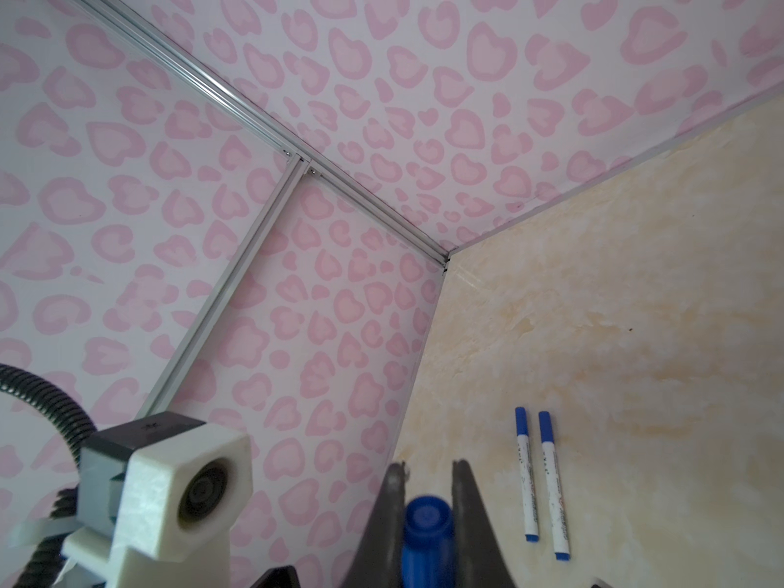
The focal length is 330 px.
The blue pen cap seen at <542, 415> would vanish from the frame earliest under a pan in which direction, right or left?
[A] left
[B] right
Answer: A
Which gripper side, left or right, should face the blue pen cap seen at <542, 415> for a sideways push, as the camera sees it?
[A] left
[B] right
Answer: B
